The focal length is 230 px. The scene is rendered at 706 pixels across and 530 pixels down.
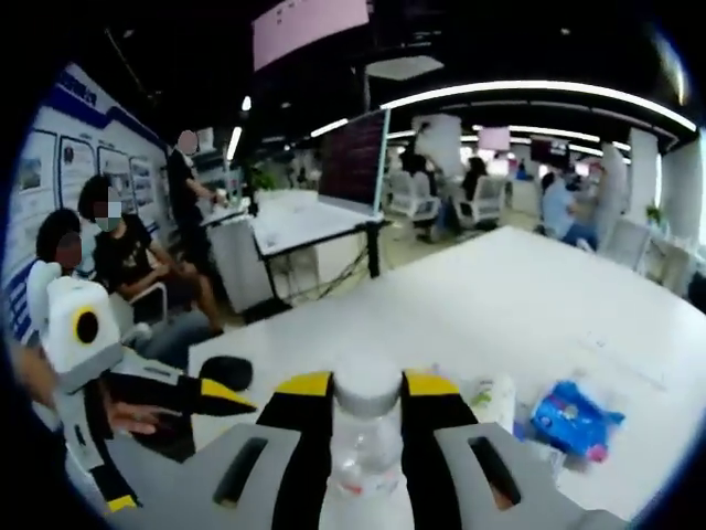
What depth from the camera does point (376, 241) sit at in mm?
697

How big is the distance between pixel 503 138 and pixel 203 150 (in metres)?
4.875

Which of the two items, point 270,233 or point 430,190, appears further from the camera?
point 430,190

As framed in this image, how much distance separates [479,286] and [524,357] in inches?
8.89

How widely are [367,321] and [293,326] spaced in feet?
0.452

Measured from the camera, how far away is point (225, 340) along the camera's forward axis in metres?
0.372

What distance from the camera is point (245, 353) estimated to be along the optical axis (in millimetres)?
342

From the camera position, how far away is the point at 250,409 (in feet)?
0.499

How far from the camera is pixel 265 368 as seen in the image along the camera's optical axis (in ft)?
1.038

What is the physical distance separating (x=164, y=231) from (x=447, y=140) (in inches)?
228.52

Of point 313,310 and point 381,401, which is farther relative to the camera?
point 313,310

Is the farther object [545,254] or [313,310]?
[545,254]

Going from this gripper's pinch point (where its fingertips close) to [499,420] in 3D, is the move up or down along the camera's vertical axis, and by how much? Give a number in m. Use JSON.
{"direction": "down", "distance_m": 0.073}

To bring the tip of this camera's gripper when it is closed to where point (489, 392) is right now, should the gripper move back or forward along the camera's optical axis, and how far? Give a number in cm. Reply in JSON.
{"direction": "forward", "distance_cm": 5.1}

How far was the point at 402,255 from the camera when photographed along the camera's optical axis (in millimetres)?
2593

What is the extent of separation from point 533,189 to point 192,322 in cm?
560.9

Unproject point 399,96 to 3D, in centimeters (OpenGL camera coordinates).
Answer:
(75.6, 364.9, -393.5)

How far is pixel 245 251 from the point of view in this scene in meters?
1.554

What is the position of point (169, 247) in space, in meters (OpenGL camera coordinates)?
(-3.004, 0.322, -2.666)

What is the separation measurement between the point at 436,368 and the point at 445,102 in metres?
5.693

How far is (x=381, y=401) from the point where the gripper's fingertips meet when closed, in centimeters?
4.2

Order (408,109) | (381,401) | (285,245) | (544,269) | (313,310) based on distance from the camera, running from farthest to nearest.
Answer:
(408,109) > (544,269) > (313,310) > (285,245) > (381,401)

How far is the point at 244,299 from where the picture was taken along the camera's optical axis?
167.3 cm

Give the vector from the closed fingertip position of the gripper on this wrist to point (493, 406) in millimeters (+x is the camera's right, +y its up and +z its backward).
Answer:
(104, -68, -31)

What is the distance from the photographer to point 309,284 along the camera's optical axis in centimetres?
203.2

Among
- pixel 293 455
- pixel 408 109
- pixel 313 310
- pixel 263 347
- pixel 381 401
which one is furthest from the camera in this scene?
pixel 408 109

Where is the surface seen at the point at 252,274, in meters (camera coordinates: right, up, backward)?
(-0.853, -0.043, -1.637)
